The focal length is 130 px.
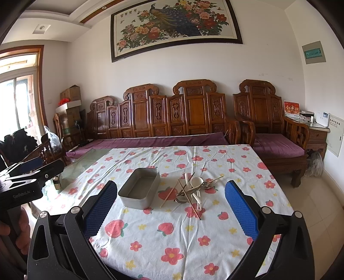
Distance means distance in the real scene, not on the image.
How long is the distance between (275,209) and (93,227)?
52.1cm

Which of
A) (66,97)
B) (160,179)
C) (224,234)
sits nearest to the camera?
(224,234)

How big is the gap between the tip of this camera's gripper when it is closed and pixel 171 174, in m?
0.527

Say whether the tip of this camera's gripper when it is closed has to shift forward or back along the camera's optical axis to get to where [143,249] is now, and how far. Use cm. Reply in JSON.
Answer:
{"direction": "forward", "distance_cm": 15.4}

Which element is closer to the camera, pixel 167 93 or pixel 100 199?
pixel 100 199

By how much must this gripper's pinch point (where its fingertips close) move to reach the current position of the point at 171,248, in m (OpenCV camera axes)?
(-0.002, 0.248, 0.157)

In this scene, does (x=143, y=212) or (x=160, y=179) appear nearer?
(x=143, y=212)

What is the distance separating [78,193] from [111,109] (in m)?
1.523

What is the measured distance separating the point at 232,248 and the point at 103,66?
7.807ft

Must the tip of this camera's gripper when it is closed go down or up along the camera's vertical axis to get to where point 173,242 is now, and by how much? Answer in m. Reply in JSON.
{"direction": "down", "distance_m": 0.239}

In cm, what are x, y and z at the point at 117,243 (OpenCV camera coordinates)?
(-16.4, 29.9, 29.8)

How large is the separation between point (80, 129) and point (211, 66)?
6.709 feet

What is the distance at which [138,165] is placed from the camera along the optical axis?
756 millimetres

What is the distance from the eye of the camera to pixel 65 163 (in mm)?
1506

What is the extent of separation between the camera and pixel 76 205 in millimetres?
444

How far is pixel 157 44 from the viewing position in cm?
135.1

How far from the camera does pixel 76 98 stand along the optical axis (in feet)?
5.824

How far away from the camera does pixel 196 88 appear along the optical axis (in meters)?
1.447

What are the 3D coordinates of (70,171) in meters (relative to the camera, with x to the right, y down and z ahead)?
(-0.732, 0.191, 0.750)

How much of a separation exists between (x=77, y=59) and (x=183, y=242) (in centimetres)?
293.5

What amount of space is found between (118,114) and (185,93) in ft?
3.188

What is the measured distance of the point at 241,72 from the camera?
1.276m

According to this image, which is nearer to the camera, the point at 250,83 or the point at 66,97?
the point at 250,83

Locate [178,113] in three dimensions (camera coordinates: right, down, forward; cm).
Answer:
(8.7, -37.7, 155.1)

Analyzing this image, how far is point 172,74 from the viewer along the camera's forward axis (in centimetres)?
148.9

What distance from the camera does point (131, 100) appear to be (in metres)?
1.669

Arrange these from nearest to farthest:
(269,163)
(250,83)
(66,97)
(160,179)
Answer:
1. (160,179)
2. (269,163)
3. (250,83)
4. (66,97)
